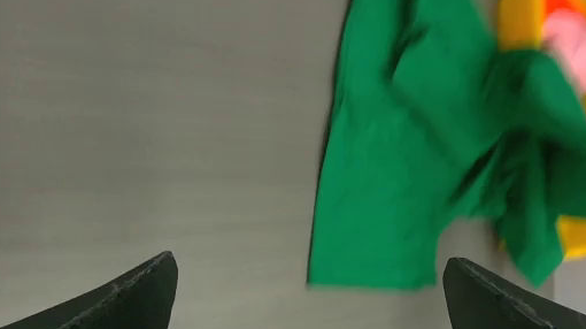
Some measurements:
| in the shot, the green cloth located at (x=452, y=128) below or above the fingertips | above |
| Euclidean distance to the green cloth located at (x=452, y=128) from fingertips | 43 centimeters |
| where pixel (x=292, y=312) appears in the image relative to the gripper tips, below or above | below |
